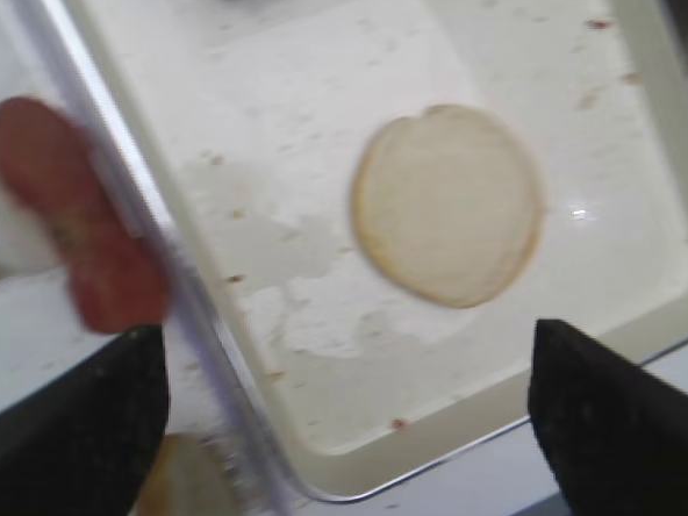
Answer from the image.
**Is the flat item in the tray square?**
No, the flat item in the tray is round.

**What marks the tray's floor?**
Scattered brownish spots and smears

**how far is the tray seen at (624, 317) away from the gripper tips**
228 millimetres, roughly.

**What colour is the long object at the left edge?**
The long object at the left edge is red.

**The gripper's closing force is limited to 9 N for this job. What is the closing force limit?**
The closing force limit is 9 N.

